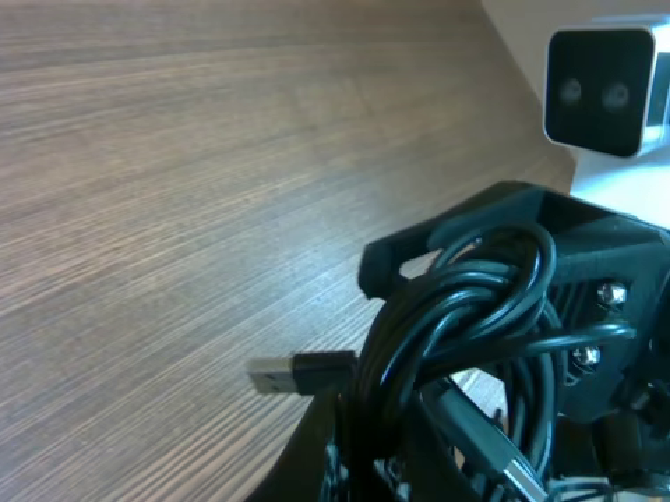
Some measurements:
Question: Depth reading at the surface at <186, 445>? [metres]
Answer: The photo places the surface at <186, 445> at a depth of 0.305 metres.

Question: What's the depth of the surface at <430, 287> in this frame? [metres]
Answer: The surface at <430, 287> sits 0.093 metres from the camera.

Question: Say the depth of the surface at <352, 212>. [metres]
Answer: The estimated depth of the surface at <352, 212> from the camera is 0.462 metres.

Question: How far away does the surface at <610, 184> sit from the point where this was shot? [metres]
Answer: In this image, the depth of the surface at <610, 184> is roughly 0.163 metres.

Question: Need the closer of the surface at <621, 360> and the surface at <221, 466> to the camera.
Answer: Between the surface at <621, 360> and the surface at <221, 466>, the one closer to the camera is the surface at <621, 360>.

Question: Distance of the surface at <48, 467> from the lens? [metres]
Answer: The range from the camera to the surface at <48, 467> is 0.264 metres.

